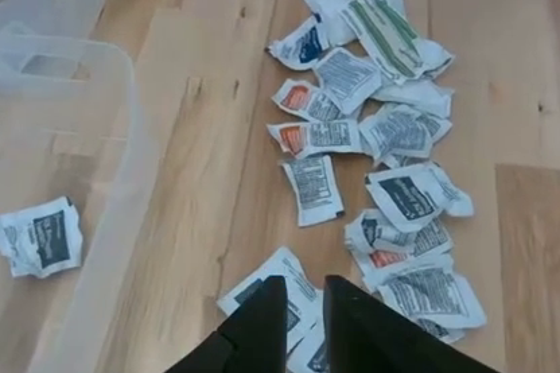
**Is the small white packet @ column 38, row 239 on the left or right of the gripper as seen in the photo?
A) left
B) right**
A

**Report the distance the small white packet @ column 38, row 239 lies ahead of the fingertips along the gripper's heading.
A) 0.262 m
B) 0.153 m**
B

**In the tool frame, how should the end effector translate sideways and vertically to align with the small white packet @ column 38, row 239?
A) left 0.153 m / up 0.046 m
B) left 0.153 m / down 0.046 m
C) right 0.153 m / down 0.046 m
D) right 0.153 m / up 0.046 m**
B

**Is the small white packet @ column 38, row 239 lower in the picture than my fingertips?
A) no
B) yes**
A

